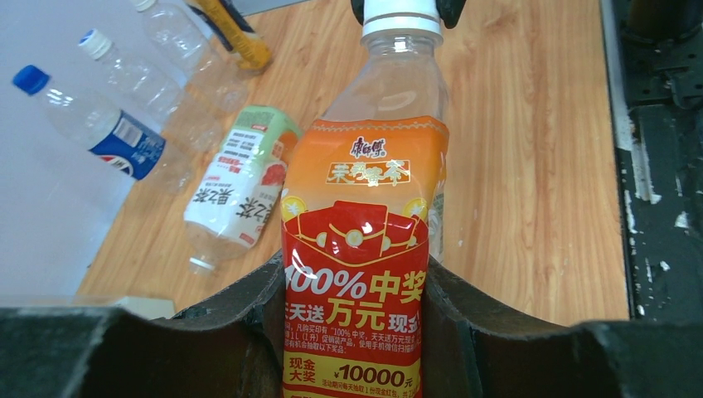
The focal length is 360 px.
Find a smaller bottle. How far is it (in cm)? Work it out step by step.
Position in the image: (86, 118)
Edge pixels: (88, 150), (115, 106)
Apparent span = sqrt((115 - 88)^2 + (150 - 106)^2) = 52 px
Physical span: about 6.5 cm
Distance = focal length * physical span / apparent span = 360 * 6.5 / 52 = 45.0 cm
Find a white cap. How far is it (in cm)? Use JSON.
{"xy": [96, 43], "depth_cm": 43.2}
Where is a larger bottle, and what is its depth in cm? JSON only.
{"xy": [367, 173], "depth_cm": 9.9}
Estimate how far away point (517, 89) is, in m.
0.421
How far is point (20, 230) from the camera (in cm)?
50.7
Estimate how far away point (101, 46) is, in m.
0.436
